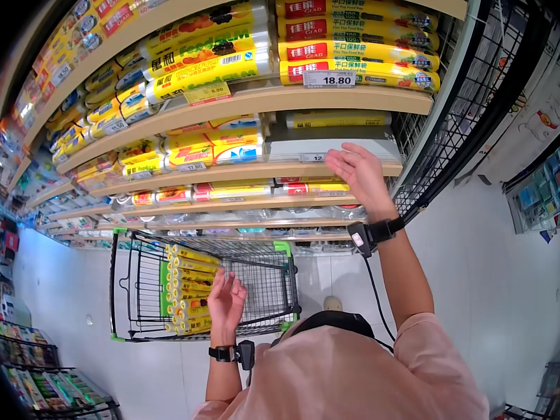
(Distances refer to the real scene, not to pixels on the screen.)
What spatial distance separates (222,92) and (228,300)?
449 millimetres

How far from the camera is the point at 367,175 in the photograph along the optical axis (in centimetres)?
37.4

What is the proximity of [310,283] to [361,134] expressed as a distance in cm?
116.7

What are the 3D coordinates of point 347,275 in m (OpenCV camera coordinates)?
(0.473, 0.463, 1.432)

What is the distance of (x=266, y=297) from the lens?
1036mm

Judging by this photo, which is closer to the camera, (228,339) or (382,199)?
(382,199)

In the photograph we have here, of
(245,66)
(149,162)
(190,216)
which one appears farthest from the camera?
(190,216)

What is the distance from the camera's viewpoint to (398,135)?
1.809 ft

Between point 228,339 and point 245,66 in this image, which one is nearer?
point 245,66

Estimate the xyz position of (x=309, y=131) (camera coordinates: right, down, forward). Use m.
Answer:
(0.085, -0.231, 0.600)

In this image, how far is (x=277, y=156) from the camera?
0.553 metres

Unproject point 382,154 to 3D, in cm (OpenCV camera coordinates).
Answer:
(27.7, -15.5, 53.1)

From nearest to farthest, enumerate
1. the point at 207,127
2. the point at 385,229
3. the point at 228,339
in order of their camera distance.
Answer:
the point at 385,229 → the point at 228,339 → the point at 207,127

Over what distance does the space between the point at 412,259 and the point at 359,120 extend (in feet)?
1.342

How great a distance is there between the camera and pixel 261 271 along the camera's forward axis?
1.107 meters

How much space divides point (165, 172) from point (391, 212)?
0.613 meters

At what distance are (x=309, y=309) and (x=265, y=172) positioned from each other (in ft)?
3.541

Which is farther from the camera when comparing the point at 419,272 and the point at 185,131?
the point at 185,131

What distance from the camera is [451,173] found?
485mm

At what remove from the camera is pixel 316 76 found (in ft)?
1.047

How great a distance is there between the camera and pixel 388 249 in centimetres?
34.6

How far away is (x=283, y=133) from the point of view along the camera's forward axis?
1.982 ft

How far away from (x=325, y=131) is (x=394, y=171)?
226mm
